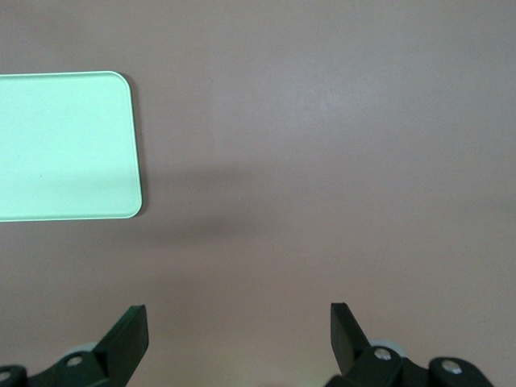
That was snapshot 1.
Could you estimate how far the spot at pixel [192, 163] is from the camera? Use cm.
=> Maybe 57.8 cm.
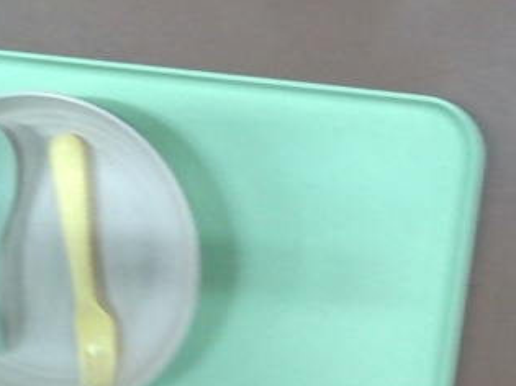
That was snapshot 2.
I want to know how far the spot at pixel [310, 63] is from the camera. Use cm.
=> It's roughly 37.3 cm from the lens.
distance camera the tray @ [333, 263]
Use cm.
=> The camera is 38.2 cm from the tray @ [333, 263].
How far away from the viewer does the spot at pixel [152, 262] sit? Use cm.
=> Close to 40.2 cm.
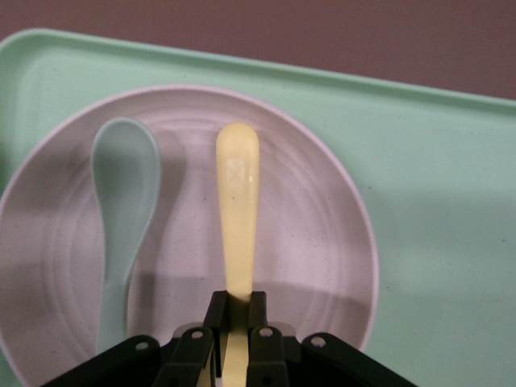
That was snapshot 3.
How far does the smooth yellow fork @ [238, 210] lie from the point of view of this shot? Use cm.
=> Looks like 14.2 cm.
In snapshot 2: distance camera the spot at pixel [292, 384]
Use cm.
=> Roughly 39.6 cm.
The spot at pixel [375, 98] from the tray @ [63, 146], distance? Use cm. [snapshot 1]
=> Looks like 57.3 cm.
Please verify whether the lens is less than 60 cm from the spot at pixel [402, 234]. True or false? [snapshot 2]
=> true
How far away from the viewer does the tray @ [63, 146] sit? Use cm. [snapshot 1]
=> Estimated at 57.2 cm.
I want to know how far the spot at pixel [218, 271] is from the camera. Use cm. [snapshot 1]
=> 62.1 cm, roughly.
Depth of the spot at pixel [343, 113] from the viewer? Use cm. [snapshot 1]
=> It's about 55.4 cm away.
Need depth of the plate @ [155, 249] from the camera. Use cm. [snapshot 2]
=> Its depth is about 40.1 cm.
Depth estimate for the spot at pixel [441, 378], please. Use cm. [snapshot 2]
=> Close to 37.6 cm.
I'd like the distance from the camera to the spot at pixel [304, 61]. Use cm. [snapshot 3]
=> The spot at pixel [304, 61] sits about 18.0 cm away.
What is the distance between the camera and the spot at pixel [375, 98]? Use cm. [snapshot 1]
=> 54.8 cm or so.
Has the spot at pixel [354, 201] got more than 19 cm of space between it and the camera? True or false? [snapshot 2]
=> true
